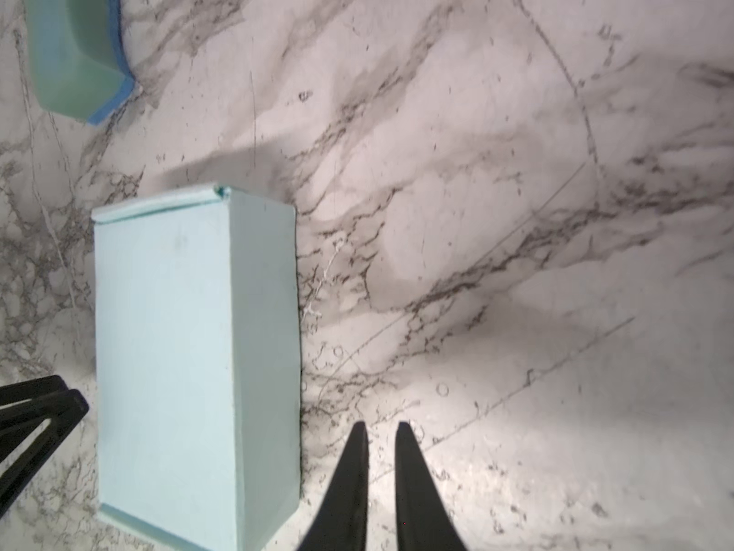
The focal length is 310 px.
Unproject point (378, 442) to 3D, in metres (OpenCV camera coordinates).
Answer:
(0.006, 0.074, 0.149)

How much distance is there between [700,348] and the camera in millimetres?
96

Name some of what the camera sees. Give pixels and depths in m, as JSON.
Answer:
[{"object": "teal-green flat strip", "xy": [74, 61], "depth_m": 0.205}, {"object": "box", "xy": [183, 358], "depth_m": 0.145}]

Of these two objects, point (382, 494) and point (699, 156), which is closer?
point (699, 156)

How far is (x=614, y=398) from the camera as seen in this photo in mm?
107

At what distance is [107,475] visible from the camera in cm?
17.2

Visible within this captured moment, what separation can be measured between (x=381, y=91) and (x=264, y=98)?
2.90 inches

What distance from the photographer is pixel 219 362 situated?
0.136m

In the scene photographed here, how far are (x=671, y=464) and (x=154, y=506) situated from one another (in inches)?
8.45

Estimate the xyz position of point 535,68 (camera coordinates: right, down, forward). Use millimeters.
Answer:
(66, -76, 115)

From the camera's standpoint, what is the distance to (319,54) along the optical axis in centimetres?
15.9

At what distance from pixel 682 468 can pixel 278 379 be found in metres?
0.158

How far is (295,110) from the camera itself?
0.548ft

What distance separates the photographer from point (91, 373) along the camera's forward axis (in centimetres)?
25.9

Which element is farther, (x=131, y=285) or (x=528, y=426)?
(x=131, y=285)

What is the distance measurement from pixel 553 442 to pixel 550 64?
136 mm

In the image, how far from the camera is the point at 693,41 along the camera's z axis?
0.094 metres
